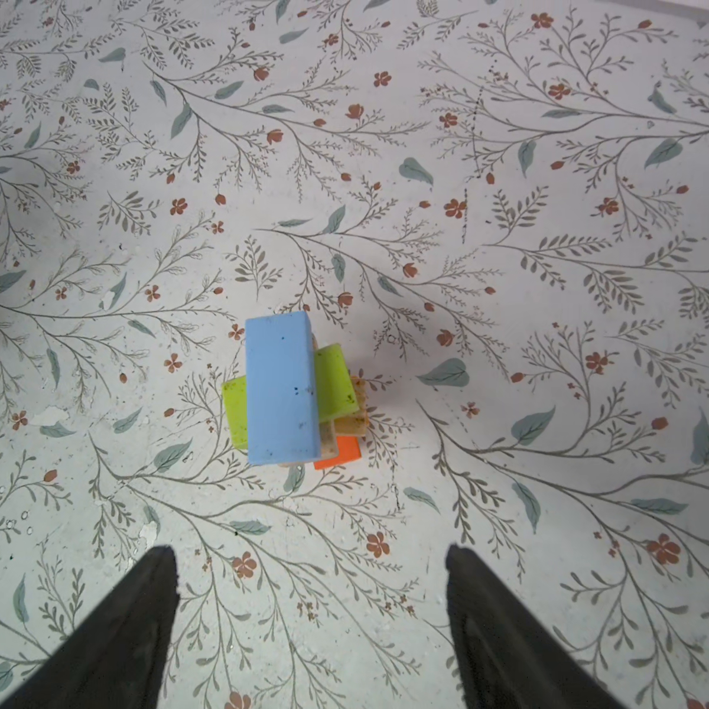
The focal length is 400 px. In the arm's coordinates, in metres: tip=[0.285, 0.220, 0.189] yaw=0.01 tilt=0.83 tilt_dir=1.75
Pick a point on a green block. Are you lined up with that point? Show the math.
Green block: pixel (335, 381)
Where the gripper would land, going straight down: (357, 525)
Gap right in the image ~ 0.001 m
Gap up in the image ~ 0.063 m
Image right, in the arm's axes = (cos(yaw), sin(yaw)) = (cos(0.01), sin(0.01)) = (1.000, 0.010)
Image up, in the arm's axes = (-sin(yaw), cos(yaw)) = (-0.010, 1.000)
Move = gap right * image right + gap up * image up = 0.001 * (1.000, 0.010) + 0.063 * (-0.010, 1.000) = (0.000, 0.063) m
Goal = tip + move = (0.285, 0.220) + (0.000, 0.063) = (0.285, 0.283) m
Distance to move = sqrt(0.000**2 + 0.063**2) = 0.063 m
Lined up (within 0.02 m)? 0.063 >= 0.02, so no
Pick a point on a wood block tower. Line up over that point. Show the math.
Wood block tower: pixel (288, 392)
Where the gripper would land, going straight down: (357, 525)
Gap right in the image ~ -0.018 m
Gap up in the image ~ 0.055 m
Image right, in the arm's axes = (cos(yaw), sin(yaw)) = (cos(0.01), sin(0.01)) = (1.000, 0.010)
Image up, in the arm's axes = (-sin(yaw), cos(yaw)) = (-0.010, 1.000)
Move = gap right * image right + gap up * image up = -0.018 * (1.000, 0.010) + 0.055 * (-0.010, 1.000) = (-0.019, 0.055) m
Goal = tip + move = (0.285, 0.220) + (-0.019, 0.055) = (0.266, 0.275) m
Distance to move = sqrt((-0.019)**2 + 0.055**2) = 0.058 m
Lined up before moving (within 0.02 m)? 0.058 >= 0.02, so no
